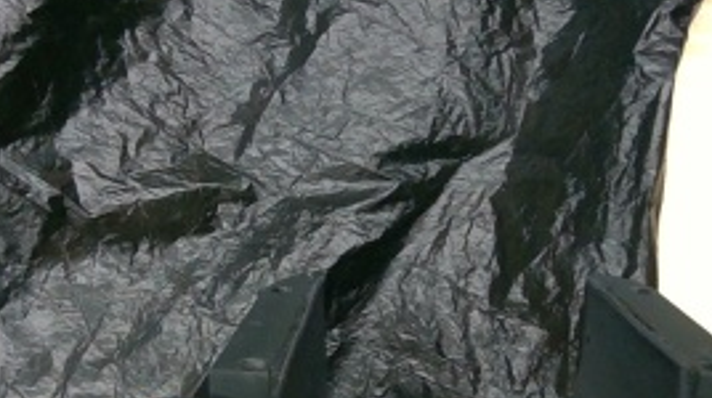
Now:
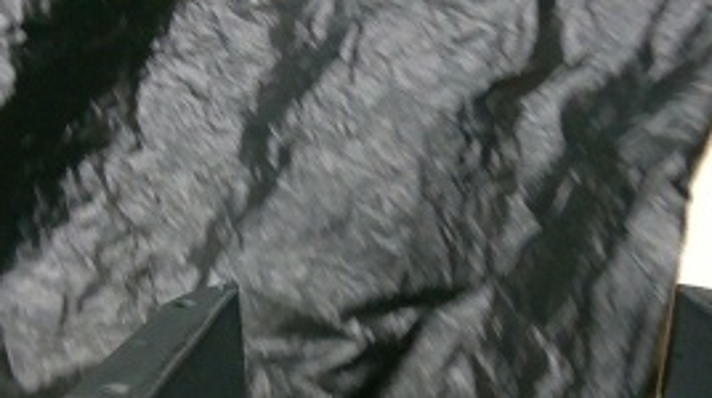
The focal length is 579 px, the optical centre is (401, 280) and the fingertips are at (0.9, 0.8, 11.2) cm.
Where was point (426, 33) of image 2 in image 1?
out of view
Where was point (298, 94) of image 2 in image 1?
out of view
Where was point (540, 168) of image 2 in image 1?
[555, 34]
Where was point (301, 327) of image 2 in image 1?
[339, 173]
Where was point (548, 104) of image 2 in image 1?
out of view
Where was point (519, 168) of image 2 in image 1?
[536, 33]
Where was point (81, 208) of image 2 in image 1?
[137, 65]
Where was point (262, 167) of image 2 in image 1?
[300, 34]
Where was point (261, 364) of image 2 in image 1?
[304, 204]
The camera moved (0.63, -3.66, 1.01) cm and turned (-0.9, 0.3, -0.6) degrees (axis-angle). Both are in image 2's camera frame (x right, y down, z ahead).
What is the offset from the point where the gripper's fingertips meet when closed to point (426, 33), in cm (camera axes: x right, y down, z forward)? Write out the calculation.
Match in image 1: out of view, so can't triangulate
Estimated depth ~ 13.1 cm
Right of the camera = (x - centre x) * depth / focal length = (426 - 401) * 13.1 / 579 = 0.6 cm
Down from the camera = (y - centre y) * depth / focal length = (33 - 280) * 13.1 / 579 = -5.6 cm
Offset = (right, down, depth) - fingertips = (0.6, -5.6, 13.1) - (0.9, 0.8, 11.2) = (-0.3, -6.4, 1.9) cm
Between the fingers? no
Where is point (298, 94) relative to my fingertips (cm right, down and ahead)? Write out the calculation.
Match in image 1: out of view, so can't triangulate
Estimated depth ~ 12.9 cm
Right of the camera = (x - centre x) * depth / focal length = (298 - 401) * 12.9 / 579 = -2.3 cm
Down from the camera = (y - centre y) * depth / focal length = (94 - 280) * 12.9 / 579 = -4.1 cm
Offset = (right, down, depth) - fingertips = (-2.3, -4.1, 12.9) - (0.9, 0.8, 11.2) = (-3.2, -4.9, 1.7) cm
Between the fingers? no
